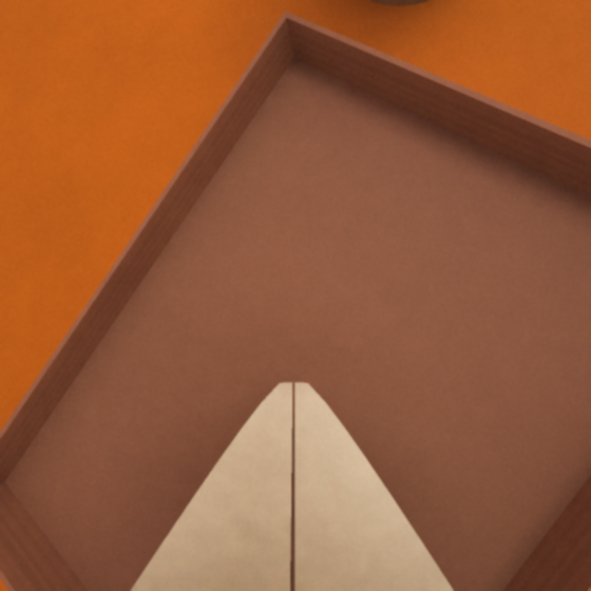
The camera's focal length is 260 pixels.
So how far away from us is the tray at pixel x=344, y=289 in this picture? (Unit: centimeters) 10.4 cm
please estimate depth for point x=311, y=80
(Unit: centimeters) 11.7 cm
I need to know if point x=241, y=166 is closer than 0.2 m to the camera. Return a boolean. True
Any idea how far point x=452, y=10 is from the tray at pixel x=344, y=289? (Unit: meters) 0.131 m
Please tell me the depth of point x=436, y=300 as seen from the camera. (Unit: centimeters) 9.7 cm
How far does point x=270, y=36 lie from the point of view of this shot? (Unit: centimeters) 10.4 cm
